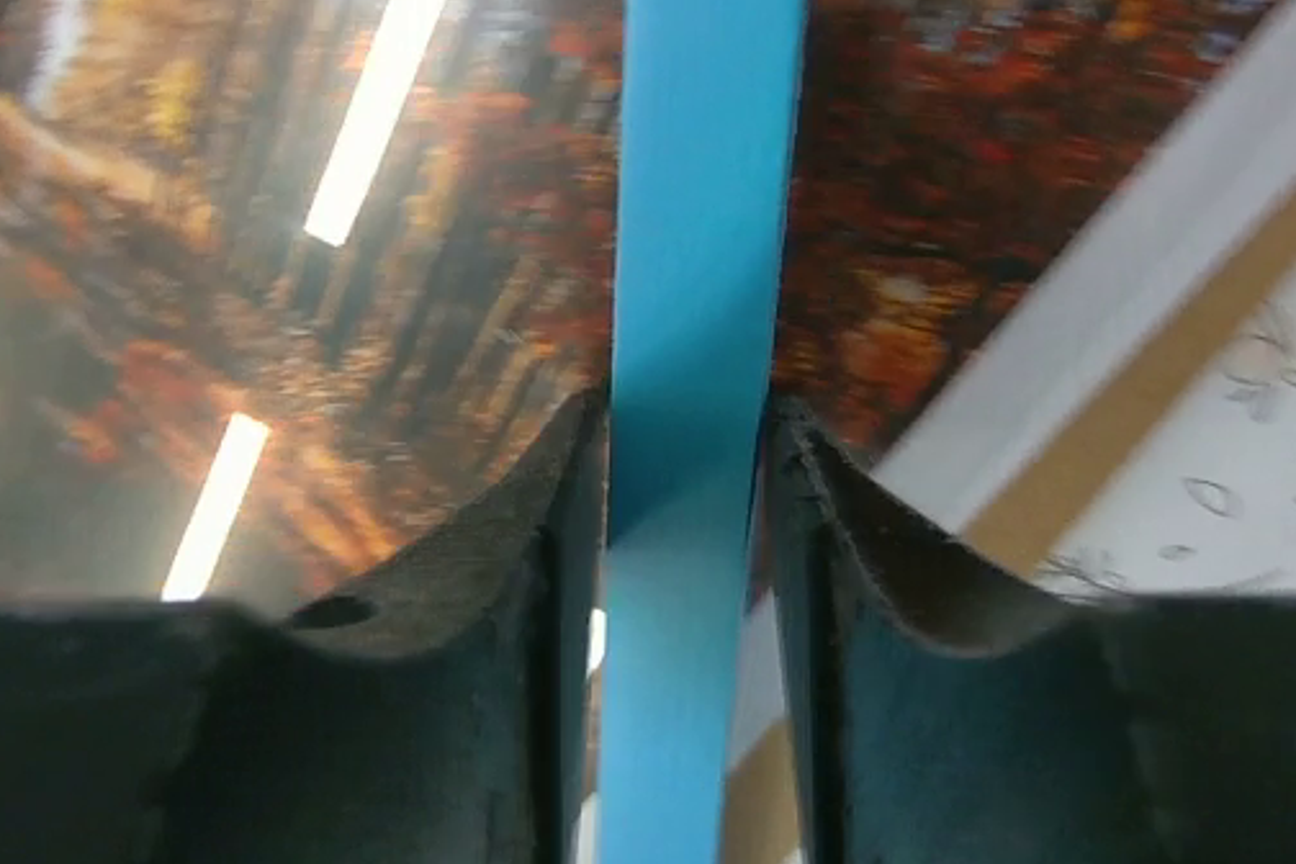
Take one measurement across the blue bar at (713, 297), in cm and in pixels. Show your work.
Actual size ≈ 2.0 cm
Edge pixels: (615, 294), (774, 300)
Size in pixels = √((774 − 615)² + (300 − 294)²) = 159 px
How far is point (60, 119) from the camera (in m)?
0.155
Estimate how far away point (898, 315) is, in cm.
14.5
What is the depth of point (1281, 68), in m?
0.125
